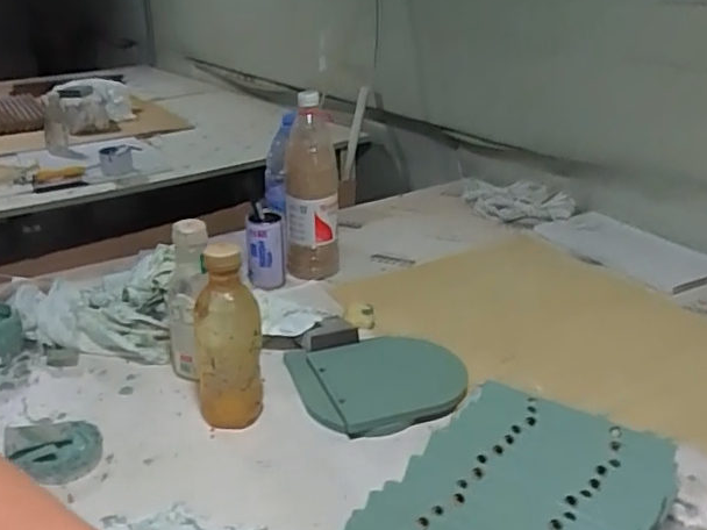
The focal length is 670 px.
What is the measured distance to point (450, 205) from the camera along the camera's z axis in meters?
1.519

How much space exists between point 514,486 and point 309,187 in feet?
2.480

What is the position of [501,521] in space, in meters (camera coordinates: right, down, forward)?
(0.097, 0.171, 0.467)

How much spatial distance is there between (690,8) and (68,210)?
4.627 feet

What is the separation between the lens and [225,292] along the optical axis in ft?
2.343

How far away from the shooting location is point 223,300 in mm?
718

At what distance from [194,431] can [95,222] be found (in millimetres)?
1095

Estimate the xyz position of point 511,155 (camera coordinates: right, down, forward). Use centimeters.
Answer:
(35.8, -25.6, 160.1)

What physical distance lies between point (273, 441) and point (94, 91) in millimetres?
1913

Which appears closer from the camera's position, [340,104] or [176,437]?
[176,437]

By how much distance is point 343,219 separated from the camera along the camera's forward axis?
1.446m

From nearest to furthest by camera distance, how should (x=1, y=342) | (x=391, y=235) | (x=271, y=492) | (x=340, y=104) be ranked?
(x=271, y=492) < (x=1, y=342) < (x=391, y=235) < (x=340, y=104)

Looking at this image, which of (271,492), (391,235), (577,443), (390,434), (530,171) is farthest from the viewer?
(530,171)

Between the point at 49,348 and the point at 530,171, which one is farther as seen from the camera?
the point at 530,171

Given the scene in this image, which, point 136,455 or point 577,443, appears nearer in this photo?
point 577,443

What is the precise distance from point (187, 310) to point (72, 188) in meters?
0.965

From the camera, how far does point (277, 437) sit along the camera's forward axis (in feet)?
2.448

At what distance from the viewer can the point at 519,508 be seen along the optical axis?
478 mm

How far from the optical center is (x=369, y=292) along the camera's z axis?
3.798ft

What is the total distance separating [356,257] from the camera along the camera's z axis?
1.279 m

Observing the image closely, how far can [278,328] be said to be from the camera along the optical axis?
0.897 metres

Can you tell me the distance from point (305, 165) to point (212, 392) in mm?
524

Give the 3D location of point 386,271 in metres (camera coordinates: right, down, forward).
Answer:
(0.056, 0.011, 1.217)
